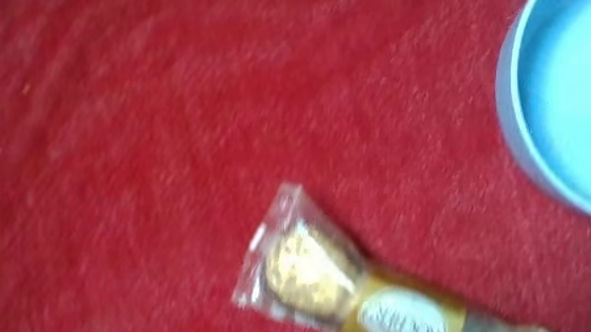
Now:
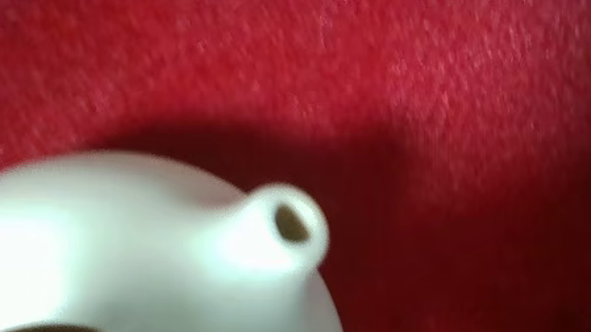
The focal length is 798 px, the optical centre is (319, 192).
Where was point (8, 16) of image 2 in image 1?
out of view
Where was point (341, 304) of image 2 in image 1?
out of view
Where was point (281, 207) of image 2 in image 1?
out of view
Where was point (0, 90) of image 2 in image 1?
out of view
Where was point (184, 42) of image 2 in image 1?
out of view
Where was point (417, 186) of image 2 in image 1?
out of view
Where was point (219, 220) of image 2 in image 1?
out of view
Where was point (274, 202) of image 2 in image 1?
out of view
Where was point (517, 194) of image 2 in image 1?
out of view
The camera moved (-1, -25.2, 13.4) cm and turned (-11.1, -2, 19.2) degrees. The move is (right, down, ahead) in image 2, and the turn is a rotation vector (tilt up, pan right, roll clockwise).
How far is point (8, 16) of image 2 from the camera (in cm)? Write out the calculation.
Same point in image 1: out of view, so can't triangulate
Estimated depth ~ 16.8 cm
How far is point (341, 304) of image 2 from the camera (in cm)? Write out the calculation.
Same point in image 1: out of view, so can't triangulate
Estimated depth ~ 18.1 cm
